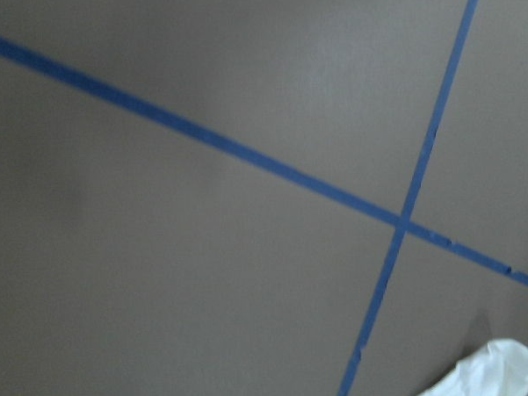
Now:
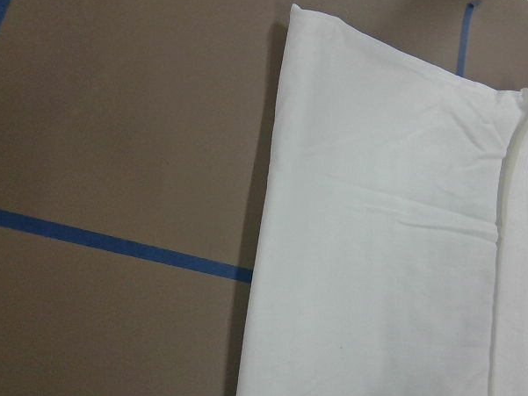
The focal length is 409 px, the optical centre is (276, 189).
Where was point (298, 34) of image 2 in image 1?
out of view
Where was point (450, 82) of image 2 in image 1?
out of view
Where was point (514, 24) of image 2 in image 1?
out of view
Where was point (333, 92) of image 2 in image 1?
out of view
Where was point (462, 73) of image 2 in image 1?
out of view
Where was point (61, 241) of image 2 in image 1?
out of view
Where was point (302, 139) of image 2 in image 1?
out of view
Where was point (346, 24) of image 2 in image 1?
out of view
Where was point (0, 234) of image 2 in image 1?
out of view
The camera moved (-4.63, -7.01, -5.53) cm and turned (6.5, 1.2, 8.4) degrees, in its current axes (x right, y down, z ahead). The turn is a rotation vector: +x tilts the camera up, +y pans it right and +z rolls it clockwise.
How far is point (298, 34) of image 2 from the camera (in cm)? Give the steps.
Match in image 1: out of view, so can't triangulate
Depth by eye ≈ 34.9 cm
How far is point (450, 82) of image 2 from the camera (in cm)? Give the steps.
Match in image 1: out of view, so can't triangulate
Depth by eye ≈ 42.3 cm
